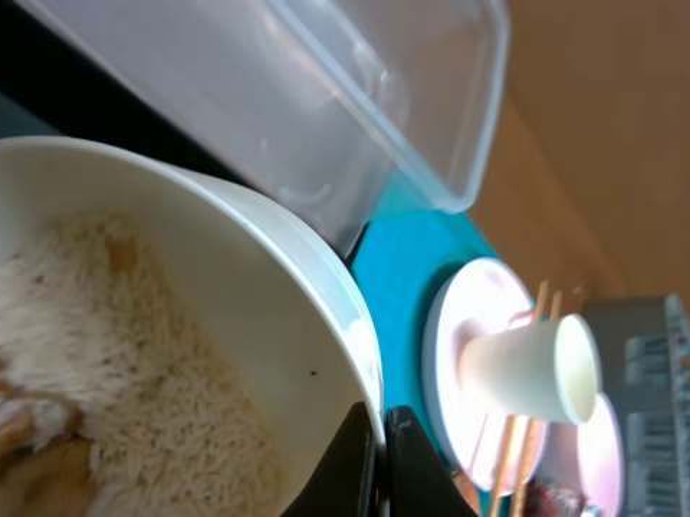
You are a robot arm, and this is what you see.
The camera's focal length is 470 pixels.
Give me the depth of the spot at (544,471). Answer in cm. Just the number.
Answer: 41.9
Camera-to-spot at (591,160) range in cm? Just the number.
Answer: 59.9
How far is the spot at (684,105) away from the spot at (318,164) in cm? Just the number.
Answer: 46.7
